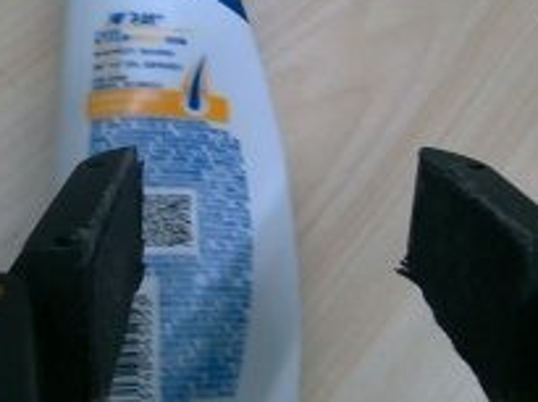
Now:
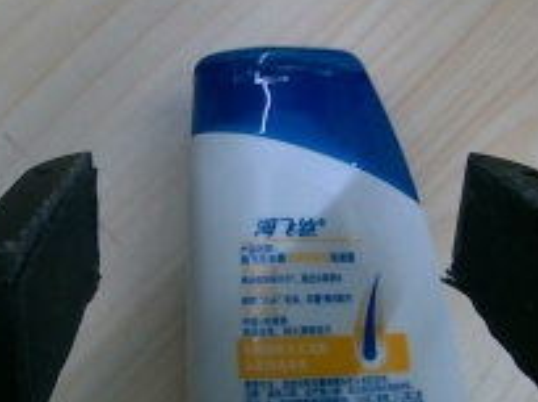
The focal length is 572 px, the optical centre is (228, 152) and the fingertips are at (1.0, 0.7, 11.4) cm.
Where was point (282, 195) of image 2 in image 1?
out of view
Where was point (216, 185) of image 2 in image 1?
out of view
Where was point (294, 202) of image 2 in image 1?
[139, 3]
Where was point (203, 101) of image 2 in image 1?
out of view
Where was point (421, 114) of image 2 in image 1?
out of view
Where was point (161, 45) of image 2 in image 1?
out of view
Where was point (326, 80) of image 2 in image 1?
out of view
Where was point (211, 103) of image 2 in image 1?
out of view
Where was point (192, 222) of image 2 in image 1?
[62, 29]
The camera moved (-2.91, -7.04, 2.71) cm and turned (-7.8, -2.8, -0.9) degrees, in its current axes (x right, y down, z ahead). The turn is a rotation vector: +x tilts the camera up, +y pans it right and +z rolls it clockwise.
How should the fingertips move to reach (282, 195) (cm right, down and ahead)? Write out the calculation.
In image 1: out of view, so can't triangulate
Depth ≈ 11.9 cm
Right of the camera = (x − centre x) × depth ÷ focal length = (282 − 228) × 11.9 ÷ 572 = 1.1 cm
Down from the camera = (y − centre y) × depth ÷ focal length = (195 − 152) × 11.9 ÷ 572 = 0.9 cm
Offset = (right, down, depth) − fingertips = (1.1, 0.9, 11.9) − (1.0, 0.7, 11.4) = (0.1, 0.2, 0.5) cm
Would the fingertips close on that exact spot? yes
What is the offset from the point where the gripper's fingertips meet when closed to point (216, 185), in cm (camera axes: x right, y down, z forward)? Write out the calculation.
In image 1: out of view, so can't triangulate
Depth ≈ 12.2 cm
Right of the camera = (x − centre x) × depth ÷ focal length = (216 − 228) × 12.2 ÷ 572 = -0.3 cm
Down from the camera = (y − centre y) × depth ÷ focal length = (185 − 152) × 12.2 ÷ 572 = 0.7 cm
Offset = (right, down, depth) − fingertips = (-0.3, 0.7, 12.2) − (1.0, 0.7, 11.4) = (-1.3, 0.0, 0.8) cm
Would the fingertips close on that exact spot? maybe
